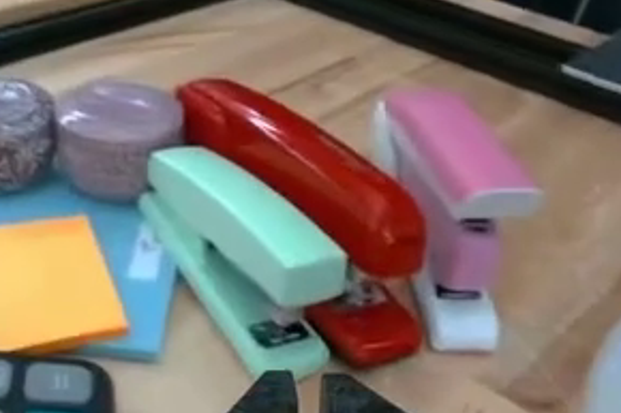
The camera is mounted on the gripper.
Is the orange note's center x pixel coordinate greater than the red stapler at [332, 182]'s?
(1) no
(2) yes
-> 1
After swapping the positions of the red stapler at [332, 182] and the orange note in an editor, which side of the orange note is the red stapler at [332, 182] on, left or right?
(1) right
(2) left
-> 2
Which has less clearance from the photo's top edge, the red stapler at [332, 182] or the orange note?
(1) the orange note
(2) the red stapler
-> 2
